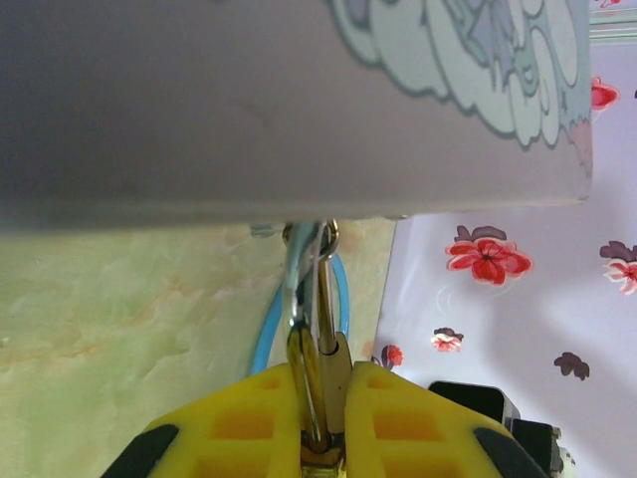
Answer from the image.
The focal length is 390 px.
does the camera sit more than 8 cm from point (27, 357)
Yep.
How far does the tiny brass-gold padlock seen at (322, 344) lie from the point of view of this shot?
Close to 8.0 cm.
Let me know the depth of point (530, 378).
Estimated at 54.8 cm.
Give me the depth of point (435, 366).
Close to 59.2 cm.
